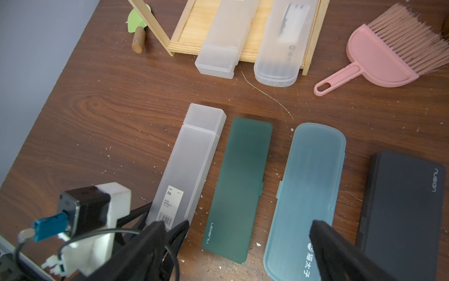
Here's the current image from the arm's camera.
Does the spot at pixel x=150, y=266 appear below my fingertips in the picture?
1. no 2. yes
2
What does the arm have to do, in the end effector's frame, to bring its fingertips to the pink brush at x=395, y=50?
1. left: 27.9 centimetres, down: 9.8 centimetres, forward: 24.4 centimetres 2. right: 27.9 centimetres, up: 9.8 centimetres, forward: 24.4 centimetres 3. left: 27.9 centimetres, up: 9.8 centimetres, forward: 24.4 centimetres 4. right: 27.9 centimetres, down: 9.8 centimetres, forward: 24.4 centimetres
2
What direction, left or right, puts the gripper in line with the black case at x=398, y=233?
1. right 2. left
1
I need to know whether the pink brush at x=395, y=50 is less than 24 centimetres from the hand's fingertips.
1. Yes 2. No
2
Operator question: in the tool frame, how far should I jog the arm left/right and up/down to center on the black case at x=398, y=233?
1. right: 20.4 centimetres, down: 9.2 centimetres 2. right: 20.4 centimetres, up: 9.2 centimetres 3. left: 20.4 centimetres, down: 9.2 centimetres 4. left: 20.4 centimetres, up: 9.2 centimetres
1
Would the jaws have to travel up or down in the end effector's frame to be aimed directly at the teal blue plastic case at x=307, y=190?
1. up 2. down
2
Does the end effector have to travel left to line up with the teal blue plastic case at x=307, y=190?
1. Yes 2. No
2
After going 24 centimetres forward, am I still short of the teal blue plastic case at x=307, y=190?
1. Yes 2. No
2
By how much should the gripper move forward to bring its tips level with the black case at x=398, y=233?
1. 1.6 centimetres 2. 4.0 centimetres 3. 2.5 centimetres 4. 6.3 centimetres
4
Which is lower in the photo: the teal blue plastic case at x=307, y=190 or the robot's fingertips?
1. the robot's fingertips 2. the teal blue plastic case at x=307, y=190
1
